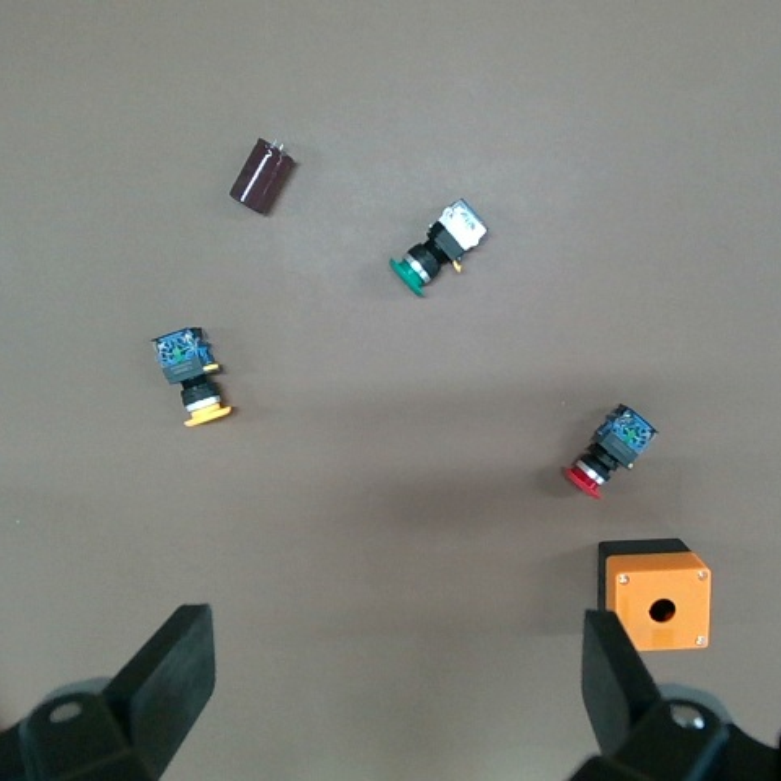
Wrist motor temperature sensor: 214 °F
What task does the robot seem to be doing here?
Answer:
Picking up small electrical parts
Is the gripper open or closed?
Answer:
Open
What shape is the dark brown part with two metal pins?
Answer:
It is shaped like a cylinder.
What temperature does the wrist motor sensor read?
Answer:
214 °F
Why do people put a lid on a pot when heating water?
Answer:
A lid keeps the heat in so the water boils sooner.
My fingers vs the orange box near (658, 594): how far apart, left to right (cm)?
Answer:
right: 18.7 cm
